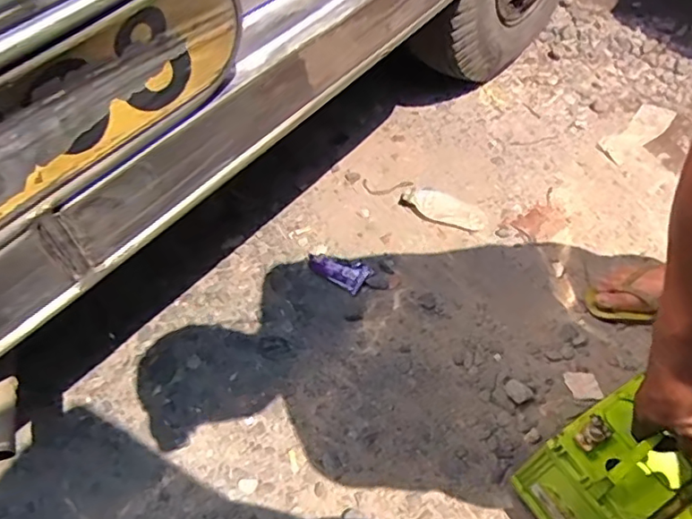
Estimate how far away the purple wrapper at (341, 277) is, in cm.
111.7
